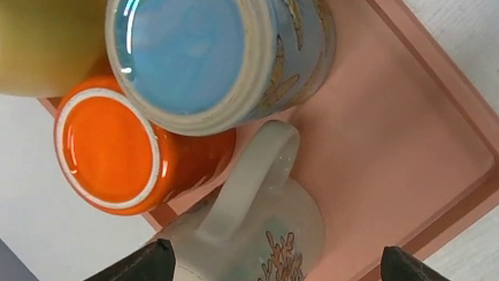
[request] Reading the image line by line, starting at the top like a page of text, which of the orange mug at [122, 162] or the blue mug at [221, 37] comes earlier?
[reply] the blue mug
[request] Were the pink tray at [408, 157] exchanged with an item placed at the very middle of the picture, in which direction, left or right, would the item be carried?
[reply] right
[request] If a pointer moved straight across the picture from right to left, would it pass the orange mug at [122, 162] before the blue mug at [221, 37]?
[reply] no
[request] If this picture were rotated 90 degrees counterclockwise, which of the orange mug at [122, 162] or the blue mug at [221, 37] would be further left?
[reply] the blue mug
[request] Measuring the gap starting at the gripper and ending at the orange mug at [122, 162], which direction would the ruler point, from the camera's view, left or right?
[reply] left
